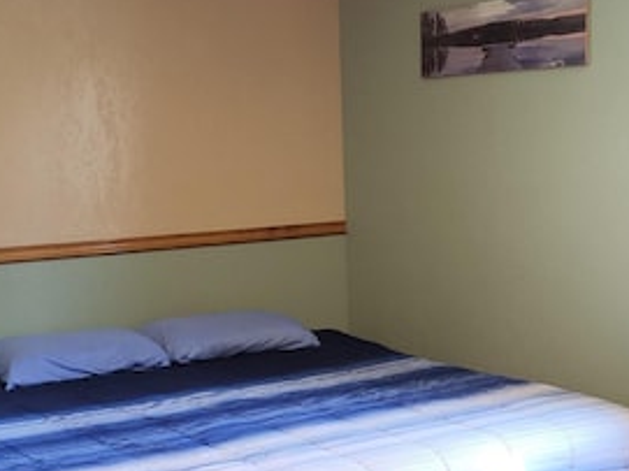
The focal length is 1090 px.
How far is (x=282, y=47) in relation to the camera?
15.7 ft

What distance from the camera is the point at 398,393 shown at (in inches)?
140

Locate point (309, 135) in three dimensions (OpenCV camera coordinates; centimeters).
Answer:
(-2, -44, 487)

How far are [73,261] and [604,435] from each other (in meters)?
2.18

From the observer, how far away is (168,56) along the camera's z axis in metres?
4.49

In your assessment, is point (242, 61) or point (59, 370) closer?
point (59, 370)

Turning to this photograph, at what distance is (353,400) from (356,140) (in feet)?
5.59

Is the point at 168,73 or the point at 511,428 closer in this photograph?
the point at 511,428

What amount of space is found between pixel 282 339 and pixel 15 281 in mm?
1041

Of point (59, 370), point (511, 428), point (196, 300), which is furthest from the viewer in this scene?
point (196, 300)

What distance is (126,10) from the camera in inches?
173

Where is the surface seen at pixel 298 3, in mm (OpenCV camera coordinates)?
(-69, -1009, 4807)

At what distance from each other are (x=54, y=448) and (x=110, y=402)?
528 millimetres

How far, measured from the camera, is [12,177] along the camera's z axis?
13.6 ft

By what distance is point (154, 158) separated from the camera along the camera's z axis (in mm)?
4474

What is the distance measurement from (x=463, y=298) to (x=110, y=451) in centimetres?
182

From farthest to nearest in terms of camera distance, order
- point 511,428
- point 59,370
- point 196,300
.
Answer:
point 196,300 → point 59,370 → point 511,428

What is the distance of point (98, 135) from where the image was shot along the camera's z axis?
4.34m

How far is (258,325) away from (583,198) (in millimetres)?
1353

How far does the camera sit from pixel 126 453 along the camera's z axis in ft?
9.64

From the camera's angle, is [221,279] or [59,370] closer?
[59,370]

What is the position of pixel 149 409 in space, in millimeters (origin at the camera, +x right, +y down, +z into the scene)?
(-519, 550, 3434)

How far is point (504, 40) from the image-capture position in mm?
4050
